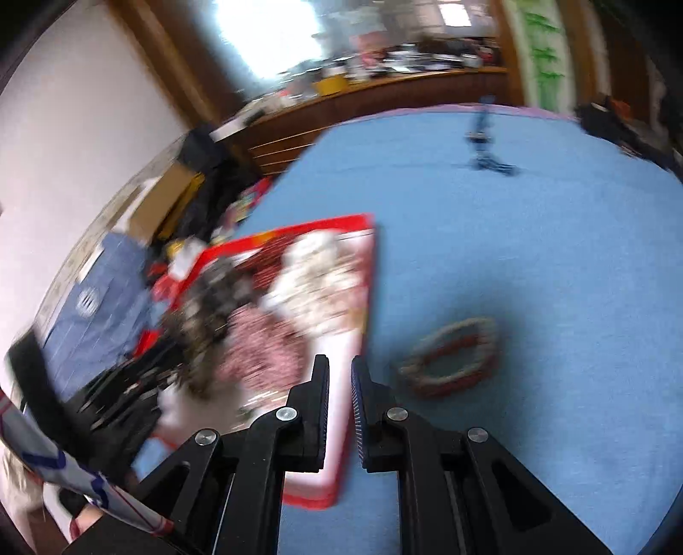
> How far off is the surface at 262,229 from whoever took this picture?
40.0 centimetres.
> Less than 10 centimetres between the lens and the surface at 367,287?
No.
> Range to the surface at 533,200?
23.0 centimetres.
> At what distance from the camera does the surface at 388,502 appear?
13.2 centimetres.
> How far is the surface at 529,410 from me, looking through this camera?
13.0 centimetres.
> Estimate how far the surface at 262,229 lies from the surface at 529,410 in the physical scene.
41.2 centimetres.
